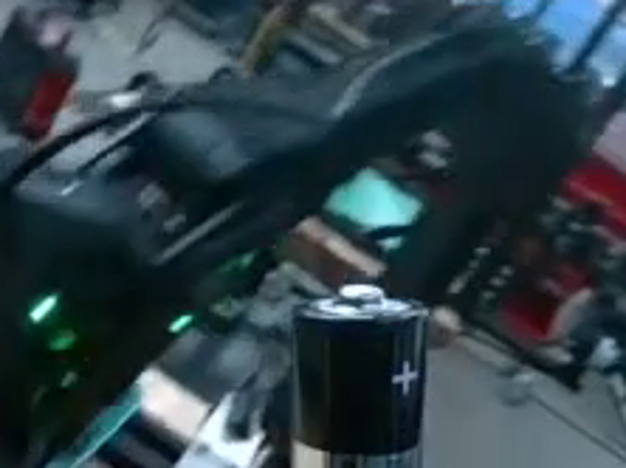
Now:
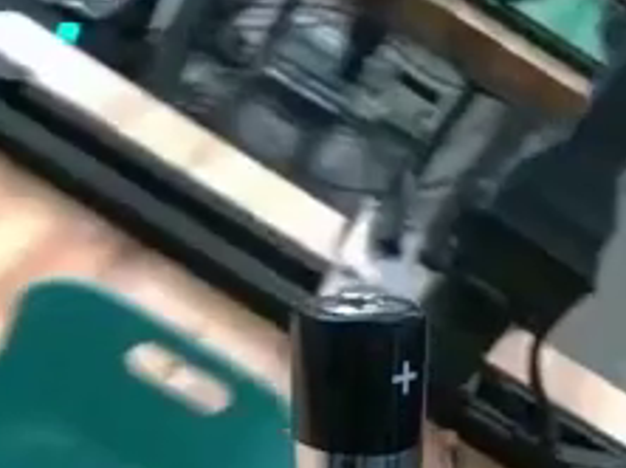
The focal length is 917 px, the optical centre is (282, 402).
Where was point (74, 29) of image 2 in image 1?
out of view
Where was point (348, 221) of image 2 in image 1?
[210, 410]
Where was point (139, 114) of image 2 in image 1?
hidden
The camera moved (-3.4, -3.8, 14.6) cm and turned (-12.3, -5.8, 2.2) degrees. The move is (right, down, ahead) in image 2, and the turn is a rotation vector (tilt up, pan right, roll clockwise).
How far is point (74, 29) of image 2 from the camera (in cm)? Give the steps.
In image 1: out of view, so can't triangulate
Depth ≈ 162.3 cm
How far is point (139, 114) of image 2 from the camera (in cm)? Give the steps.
In image 1: hidden, so can't triangulate
Depth ≈ 70.1 cm
